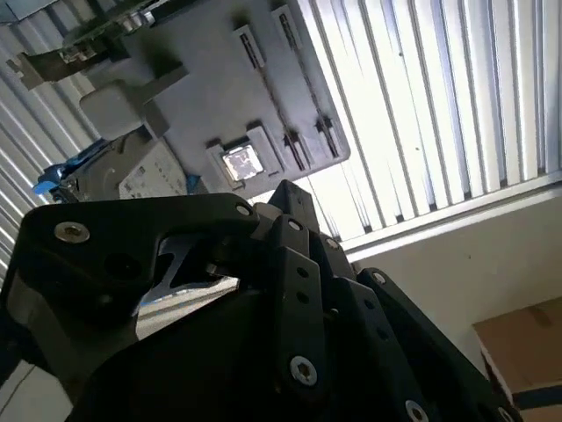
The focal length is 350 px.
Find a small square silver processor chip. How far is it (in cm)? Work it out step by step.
Pixel: (241, 160)
Edges: (227, 170), (257, 156)
Apparent size = √((257 - 227)² + (170 - 156)²) = 33 px
Actual size ≈ 3.5 cm
Depth = focal length × actual size / apparent size = 350 × 3.5 / 33 = 37.1 cm
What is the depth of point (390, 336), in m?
0.081
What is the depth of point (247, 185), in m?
0.382
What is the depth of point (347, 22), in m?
0.307
